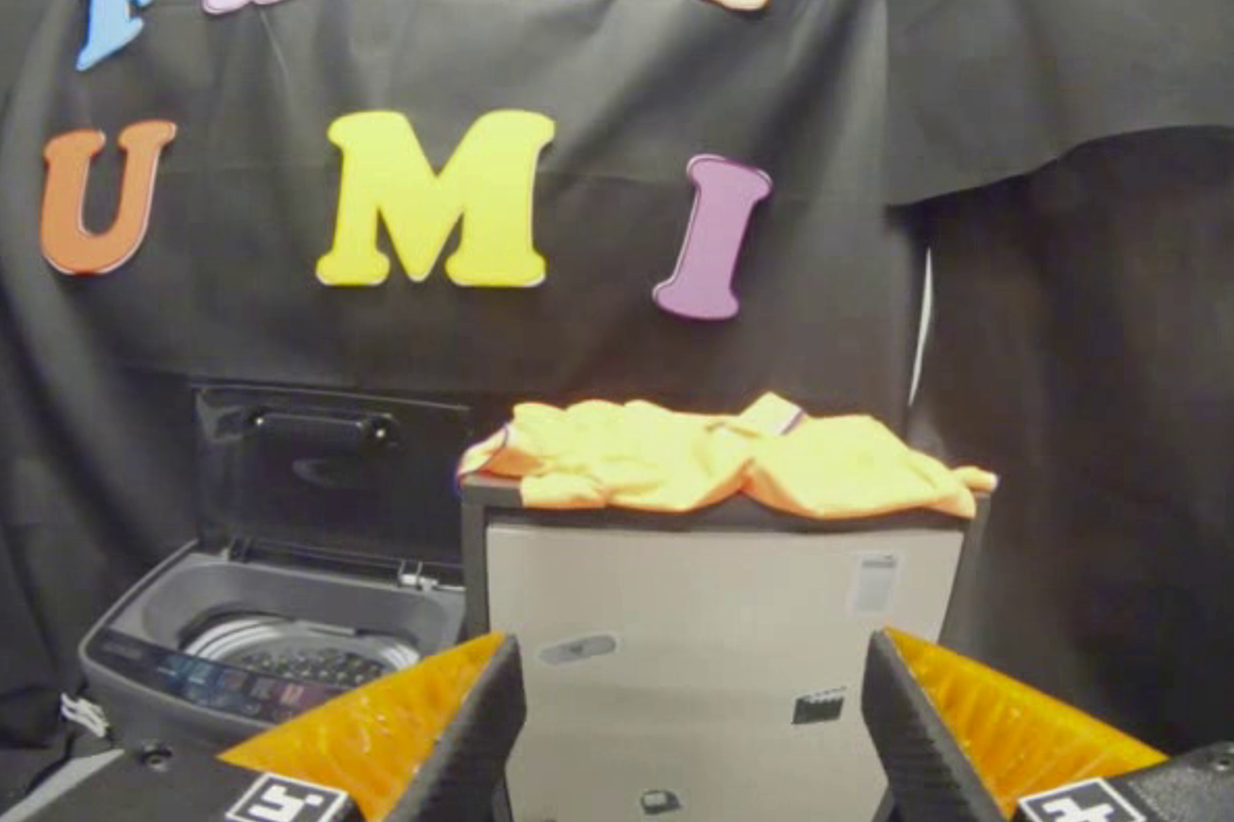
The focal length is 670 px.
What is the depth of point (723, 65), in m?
1.022
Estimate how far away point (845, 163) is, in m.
1.049
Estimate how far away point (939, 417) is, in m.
1.009
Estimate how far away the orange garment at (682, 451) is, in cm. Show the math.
Actual span ≈ 35.2 cm
Endpoints: (480, 444), (942, 462)
Span in the image = √((942 − 480)² + (462 − 444)²) = 462 px
Depth = focal length × actual span ÷ span in the image = 670 × 35.2 ÷ 462 = 51.0 cm
